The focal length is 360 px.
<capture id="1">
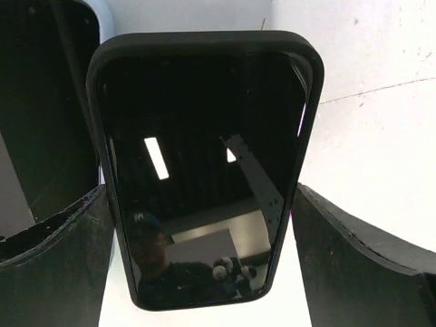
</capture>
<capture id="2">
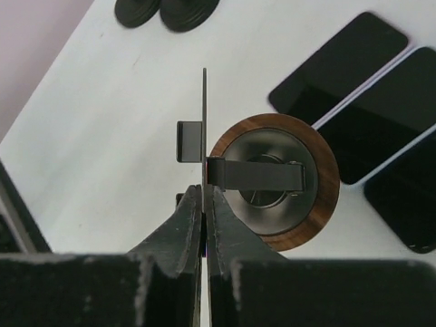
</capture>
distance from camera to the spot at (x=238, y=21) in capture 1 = 0.150 m
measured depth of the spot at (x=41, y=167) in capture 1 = 0.171 m
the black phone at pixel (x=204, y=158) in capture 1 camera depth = 0.133 m
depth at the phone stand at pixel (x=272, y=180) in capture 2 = 0.198 m
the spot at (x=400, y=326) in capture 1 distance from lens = 0.067 m
